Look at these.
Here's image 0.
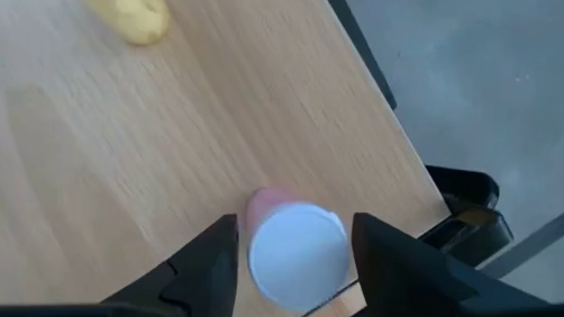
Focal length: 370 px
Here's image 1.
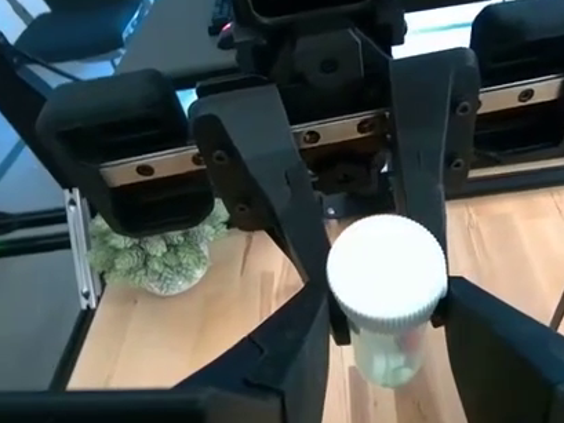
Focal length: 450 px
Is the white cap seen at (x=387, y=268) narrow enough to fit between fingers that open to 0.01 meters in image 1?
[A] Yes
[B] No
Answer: [B]
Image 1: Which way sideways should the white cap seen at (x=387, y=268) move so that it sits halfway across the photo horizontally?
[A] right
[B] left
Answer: [B]
